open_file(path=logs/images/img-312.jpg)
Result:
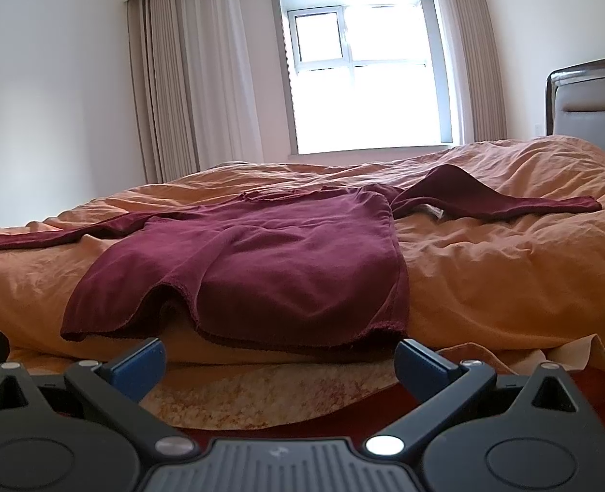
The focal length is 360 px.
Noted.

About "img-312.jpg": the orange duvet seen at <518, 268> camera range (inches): 12.0
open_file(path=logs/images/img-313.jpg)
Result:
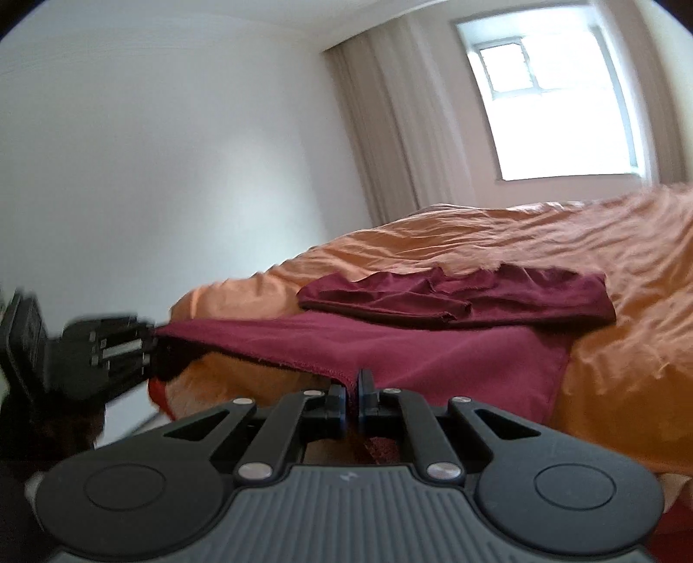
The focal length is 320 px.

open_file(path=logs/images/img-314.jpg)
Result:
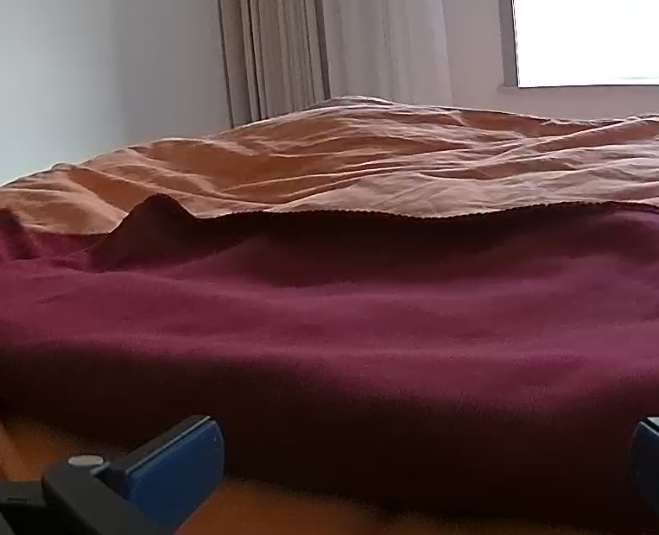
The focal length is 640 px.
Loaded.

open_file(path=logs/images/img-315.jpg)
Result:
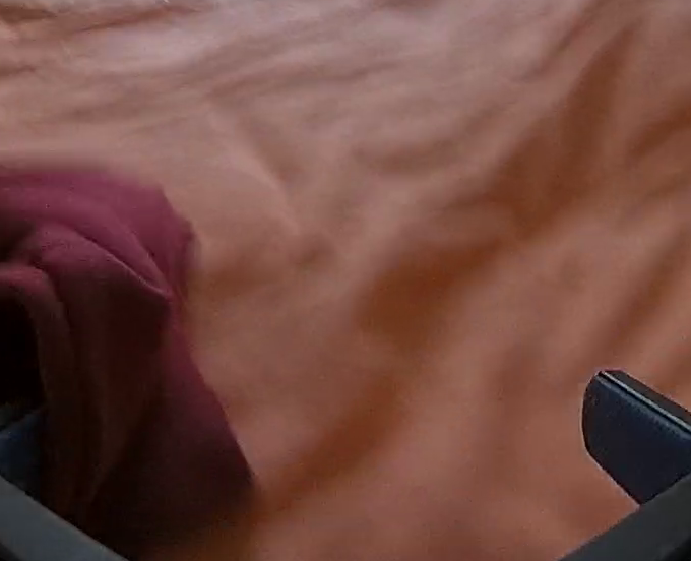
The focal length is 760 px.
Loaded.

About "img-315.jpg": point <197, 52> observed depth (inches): 24.2
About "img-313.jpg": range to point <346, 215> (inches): 118.9
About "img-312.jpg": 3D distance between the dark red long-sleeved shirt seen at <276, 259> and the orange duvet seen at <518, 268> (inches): 9.5
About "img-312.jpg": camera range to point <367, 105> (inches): 132.8
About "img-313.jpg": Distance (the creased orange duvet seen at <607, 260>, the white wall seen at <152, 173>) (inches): 82.4
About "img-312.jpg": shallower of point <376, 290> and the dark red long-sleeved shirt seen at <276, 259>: point <376, 290>
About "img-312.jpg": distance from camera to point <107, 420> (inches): 2.4
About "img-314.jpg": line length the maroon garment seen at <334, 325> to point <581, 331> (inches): 4.0
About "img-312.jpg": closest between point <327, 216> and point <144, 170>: point <327, 216>
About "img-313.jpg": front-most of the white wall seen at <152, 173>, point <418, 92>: white wall seen at <152, 173>
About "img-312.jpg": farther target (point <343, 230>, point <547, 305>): point <343, 230>
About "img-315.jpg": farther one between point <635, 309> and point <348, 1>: point <348, 1>
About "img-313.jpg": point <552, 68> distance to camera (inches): 85.5
